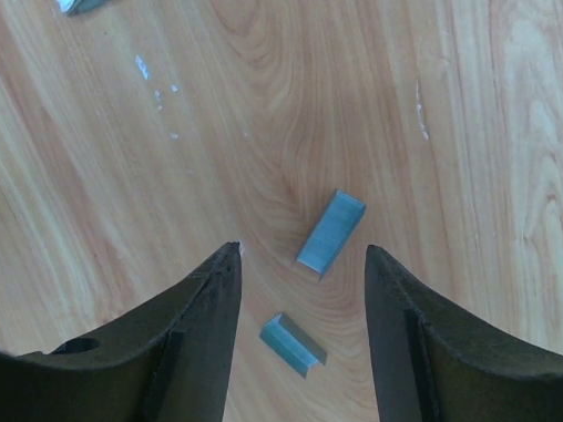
Of the surface at (17,144) and the surface at (208,80), the shallower in depth is the surface at (208,80).
Of the surface at (268,353) and the surface at (405,248), the camera is closer to the surface at (405,248).
Looking through the camera, the surface at (140,366) is about 62 millimetres away.
Seen from the camera, the surface at (162,240) lies at a depth of 207 millimetres.
The estimated depth of the surface at (204,135) from the camera is 182 millimetres.
